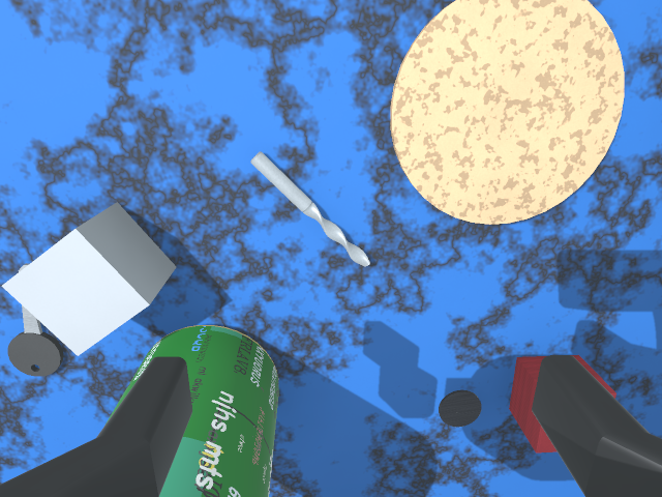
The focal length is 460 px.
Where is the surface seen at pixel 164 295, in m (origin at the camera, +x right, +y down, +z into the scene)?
(-0.075, 0.021, 0.207)

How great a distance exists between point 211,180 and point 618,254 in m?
0.18

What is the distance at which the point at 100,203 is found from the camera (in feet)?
0.63

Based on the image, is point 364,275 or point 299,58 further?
point 364,275

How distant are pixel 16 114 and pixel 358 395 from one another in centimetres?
19.3

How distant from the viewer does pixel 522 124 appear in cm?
18.4

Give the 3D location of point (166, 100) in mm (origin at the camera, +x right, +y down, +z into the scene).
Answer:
(-64, -58, 178)

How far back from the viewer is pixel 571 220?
20.3cm

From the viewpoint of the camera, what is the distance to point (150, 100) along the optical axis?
7.01 inches

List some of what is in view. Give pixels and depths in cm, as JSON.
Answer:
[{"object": "key", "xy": [34, 348], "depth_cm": 21.0}, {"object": "coin", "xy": [459, 408], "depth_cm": 23.4}, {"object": "can", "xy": [221, 413], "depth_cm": 16.0}, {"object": "coaster", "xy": [507, 106], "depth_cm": 18.1}, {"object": "cube", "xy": [93, 279], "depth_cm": 16.4}]

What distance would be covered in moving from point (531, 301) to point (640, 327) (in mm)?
59

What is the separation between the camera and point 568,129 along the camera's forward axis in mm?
185

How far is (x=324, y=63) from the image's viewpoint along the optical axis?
176mm

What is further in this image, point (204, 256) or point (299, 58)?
point (204, 256)

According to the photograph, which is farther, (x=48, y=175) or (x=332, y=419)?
(x=332, y=419)

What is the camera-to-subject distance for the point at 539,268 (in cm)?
21.1

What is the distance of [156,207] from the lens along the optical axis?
0.19 meters

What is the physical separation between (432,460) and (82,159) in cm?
22.6
